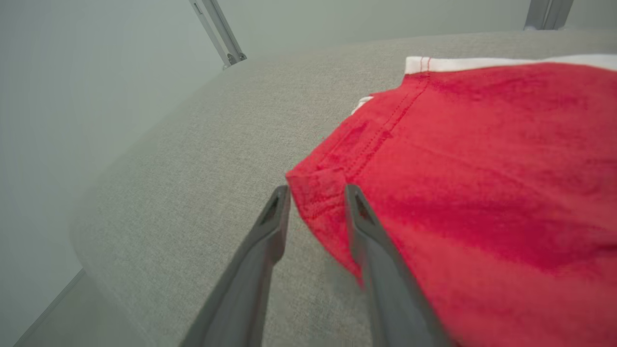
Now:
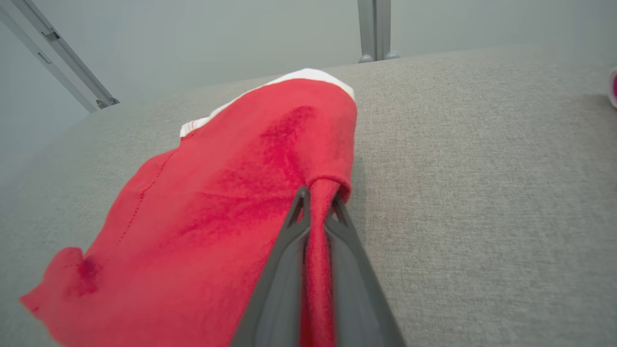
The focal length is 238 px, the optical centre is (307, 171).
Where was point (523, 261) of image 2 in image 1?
out of view
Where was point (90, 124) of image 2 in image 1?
[248, 68]
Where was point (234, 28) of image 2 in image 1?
out of view
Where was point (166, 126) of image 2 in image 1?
[338, 74]
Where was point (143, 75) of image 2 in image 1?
[272, 33]
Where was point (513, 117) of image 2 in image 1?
out of view
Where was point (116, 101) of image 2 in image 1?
[244, 56]
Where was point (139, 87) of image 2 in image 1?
[266, 45]
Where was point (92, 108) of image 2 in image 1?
[225, 61]
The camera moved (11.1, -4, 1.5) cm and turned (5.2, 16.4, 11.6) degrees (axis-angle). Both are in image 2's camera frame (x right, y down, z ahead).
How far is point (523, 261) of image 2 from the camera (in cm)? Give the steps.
Same point in image 1: out of view, so can't triangulate
Estimated depth ~ 12.0 cm
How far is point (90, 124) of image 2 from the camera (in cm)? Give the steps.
Same point in image 1: (248, 68)
Lens distortion: too large to triangulate
Estimated depth ~ 41.8 cm
